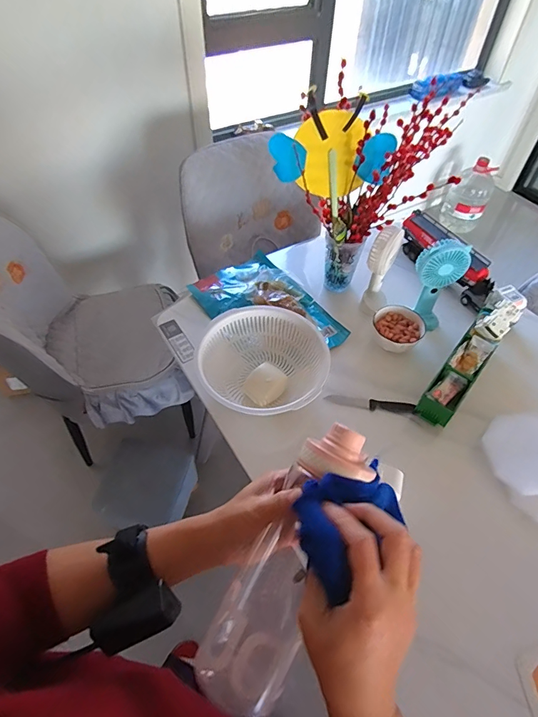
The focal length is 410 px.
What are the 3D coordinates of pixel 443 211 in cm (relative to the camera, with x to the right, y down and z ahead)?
(98.2, -82.4, 229.1)

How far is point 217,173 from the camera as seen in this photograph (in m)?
1.129

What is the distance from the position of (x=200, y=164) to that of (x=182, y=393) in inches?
25.37

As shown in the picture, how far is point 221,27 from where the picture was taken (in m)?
1.337

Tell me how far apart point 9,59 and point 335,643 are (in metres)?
1.360

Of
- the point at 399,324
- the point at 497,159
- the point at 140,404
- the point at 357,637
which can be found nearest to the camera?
the point at 357,637

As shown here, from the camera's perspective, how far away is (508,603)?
0.653 meters

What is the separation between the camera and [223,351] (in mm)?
850

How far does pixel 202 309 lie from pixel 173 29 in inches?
34.90

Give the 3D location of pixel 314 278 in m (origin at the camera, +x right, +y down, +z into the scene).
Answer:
(0.117, -0.204, 1.036)

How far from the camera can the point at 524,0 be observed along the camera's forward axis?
1807 millimetres

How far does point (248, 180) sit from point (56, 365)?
729 millimetres

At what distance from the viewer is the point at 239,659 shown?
0.324m

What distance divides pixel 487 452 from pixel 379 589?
56.4 centimetres

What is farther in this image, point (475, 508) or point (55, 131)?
point (55, 131)

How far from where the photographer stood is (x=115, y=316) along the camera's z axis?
1278mm

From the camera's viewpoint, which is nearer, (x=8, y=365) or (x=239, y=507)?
(x=239, y=507)

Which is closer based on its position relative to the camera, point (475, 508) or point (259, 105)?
point (475, 508)

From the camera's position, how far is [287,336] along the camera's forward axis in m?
0.852

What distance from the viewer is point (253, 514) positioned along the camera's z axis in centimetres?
35.0

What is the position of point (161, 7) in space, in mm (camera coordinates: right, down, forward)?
(-298, -973, 1132)

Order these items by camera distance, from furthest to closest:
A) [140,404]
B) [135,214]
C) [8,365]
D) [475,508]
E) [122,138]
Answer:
[135,214]
[122,138]
[140,404]
[8,365]
[475,508]

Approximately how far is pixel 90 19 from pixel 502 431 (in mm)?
1379
